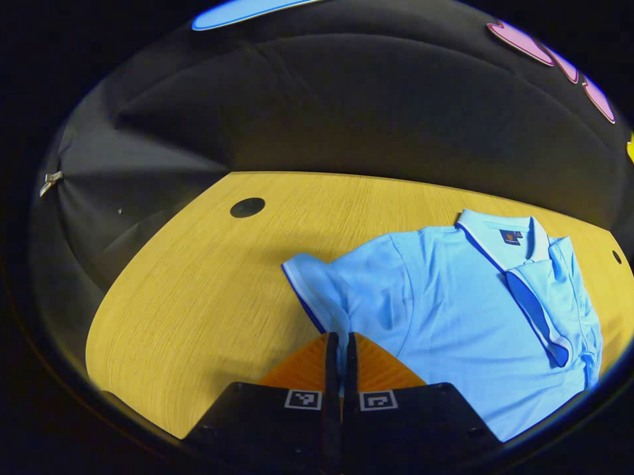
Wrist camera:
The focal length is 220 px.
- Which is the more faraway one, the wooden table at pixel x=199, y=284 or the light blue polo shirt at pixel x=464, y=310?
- The wooden table
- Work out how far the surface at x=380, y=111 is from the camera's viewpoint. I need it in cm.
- 21.5 centimeters
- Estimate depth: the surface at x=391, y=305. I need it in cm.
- 16.3 centimeters
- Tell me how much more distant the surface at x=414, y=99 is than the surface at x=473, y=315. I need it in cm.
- 4.6 centimeters
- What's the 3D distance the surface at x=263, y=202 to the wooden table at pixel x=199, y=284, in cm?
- 15.4 centimeters
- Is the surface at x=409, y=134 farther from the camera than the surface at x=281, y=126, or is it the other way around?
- The surface at x=281, y=126
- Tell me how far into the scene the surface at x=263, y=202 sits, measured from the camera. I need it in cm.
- 29.1 centimeters
